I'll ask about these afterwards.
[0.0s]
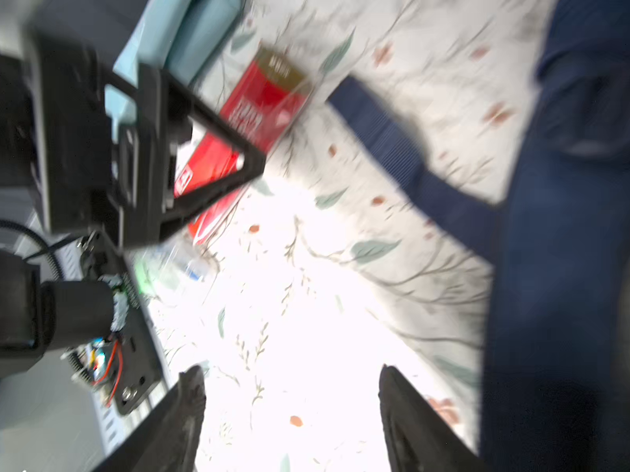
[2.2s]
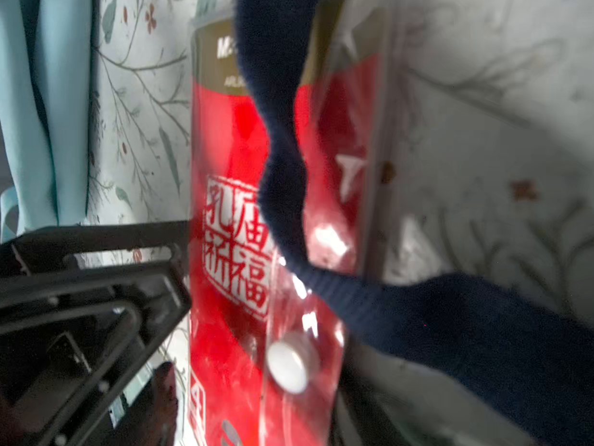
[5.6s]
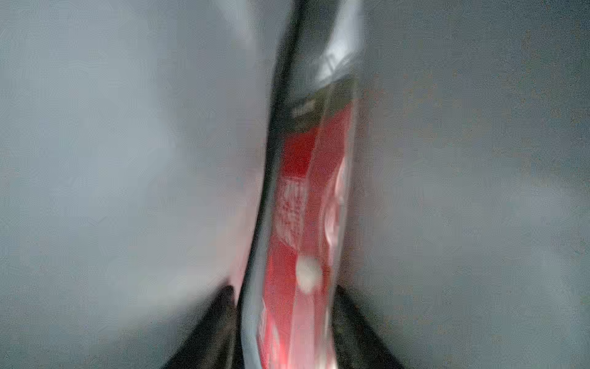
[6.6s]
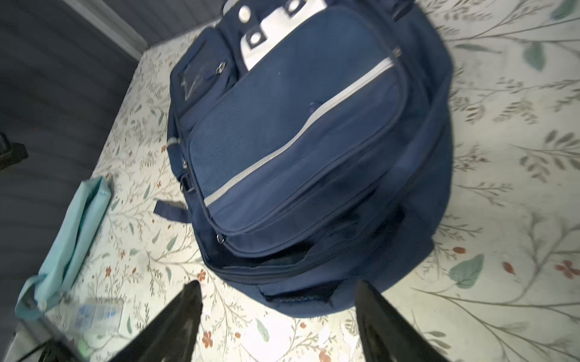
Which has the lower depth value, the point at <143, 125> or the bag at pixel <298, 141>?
The bag at pixel <298, 141> is nearer.
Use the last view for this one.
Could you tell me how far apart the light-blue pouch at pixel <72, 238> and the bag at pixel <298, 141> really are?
They're about 51.2 centimeters apart.
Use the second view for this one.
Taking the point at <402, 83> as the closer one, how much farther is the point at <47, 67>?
Close to 10.7 centimeters.
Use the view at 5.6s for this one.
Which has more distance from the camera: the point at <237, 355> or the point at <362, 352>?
It's the point at <237, 355>.
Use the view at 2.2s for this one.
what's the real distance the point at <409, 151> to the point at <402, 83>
Looks like 1.4 centimeters.
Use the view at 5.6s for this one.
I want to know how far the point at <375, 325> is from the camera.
Somewhere near 8.5 centimeters.
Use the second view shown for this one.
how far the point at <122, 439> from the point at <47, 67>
Close to 21.2 centimeters.
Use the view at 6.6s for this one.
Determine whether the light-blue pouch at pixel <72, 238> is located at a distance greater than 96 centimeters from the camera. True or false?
False
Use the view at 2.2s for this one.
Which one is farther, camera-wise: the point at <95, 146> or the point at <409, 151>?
the point at <95, 146>
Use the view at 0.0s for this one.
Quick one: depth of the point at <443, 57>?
I'd say 16.8 centimeters.
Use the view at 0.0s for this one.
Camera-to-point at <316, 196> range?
I'd estimate 19.5 centimeters.
